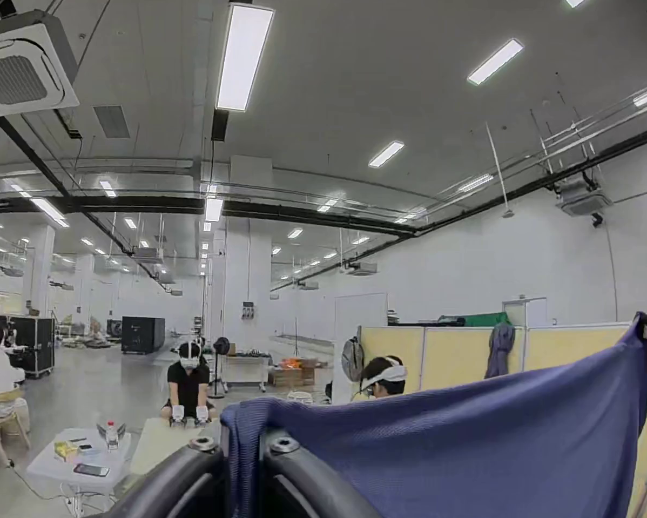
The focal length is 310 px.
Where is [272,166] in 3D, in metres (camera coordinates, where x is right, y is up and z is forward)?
(-1.197, 2.338, 7.429)

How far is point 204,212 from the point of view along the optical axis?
518.3cm

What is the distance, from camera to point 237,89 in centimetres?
232.6

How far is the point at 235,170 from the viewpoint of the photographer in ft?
21.978

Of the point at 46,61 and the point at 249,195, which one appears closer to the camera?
the point at 46,61

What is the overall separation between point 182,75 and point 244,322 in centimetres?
482.7

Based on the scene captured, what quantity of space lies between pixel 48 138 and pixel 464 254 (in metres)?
10.929

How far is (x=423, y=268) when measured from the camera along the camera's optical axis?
9542 millimetres

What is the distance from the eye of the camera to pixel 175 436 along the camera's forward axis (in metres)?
1.873

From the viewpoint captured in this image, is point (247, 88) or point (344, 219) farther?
point (344, 219)

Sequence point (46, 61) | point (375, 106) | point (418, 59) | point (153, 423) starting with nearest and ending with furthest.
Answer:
1. point (46, 61)
2. point (153, 423)
3. point (418, 59)
4. point (375, 106)

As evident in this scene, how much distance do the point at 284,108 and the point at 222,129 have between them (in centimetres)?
138.1

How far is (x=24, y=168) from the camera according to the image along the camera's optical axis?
4.645 metres

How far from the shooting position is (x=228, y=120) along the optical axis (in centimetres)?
553.7

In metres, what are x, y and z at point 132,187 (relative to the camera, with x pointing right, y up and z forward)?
(-3.929, 1.623, 5.524)

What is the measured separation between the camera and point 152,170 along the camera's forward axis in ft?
17.306

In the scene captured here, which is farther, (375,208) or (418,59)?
(375,208)

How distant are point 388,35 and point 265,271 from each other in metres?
5.082

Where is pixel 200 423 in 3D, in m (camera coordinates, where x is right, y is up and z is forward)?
(-1.002, -1.421, 2.223)

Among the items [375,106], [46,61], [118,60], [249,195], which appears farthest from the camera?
[249,195]

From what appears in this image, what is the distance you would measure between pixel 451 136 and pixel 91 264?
9.290 metres

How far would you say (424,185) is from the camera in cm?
860.2

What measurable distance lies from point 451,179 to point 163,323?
881.9cm
